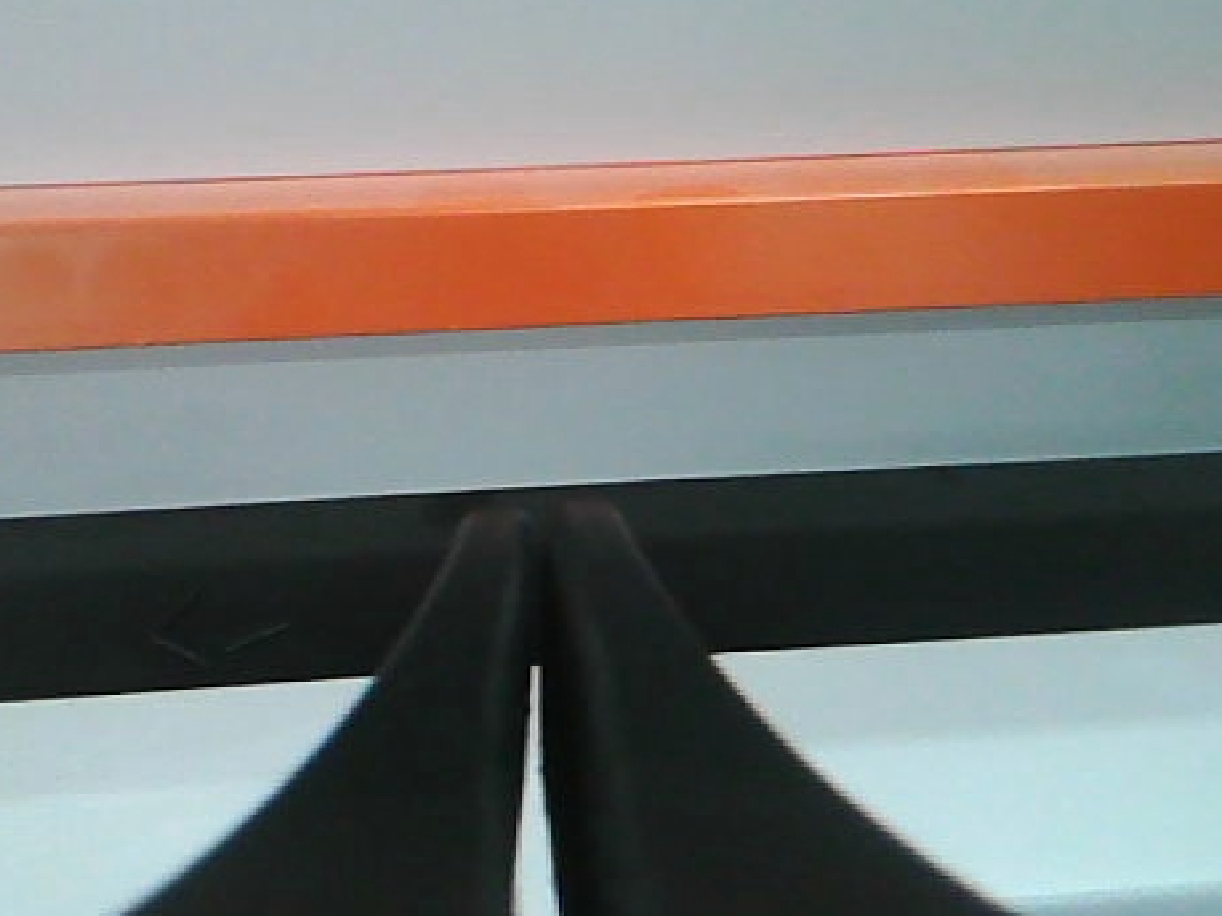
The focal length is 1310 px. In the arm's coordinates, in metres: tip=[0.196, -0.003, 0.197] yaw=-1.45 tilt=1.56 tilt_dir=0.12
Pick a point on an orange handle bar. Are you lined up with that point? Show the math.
Orange handle bar: pixel (568, 246)
Going straight down, the gripper lands: below the image
Error right in the image ≈ 0.007 m
Error up in the image ≈ 0.097 m
Image right, in the arm's axes = (cos(yaw), sin(yaw)) = (cos(-1.45), sin(-1.45)) = (0.121, -0.993)
Image up, in the arm's axes = (-sin(yaw), cos(yaw)) = (0.993, 0.121)
Move = error right * image right + error up * image up = 0.007 * (0.121, -0.993) + 0.097 * (0.993, 0.121) = (0.097, 0.005) m
New position = tip + move = (0.196, -0.003) + (0.097, 0.005) = (0.293, 0.002) m
Distance to move = sqrt(0.097^2 + 0.005^2) = 0.097 m
Lined up (within 0.02 m)? 0.097 >= 0.02, so no
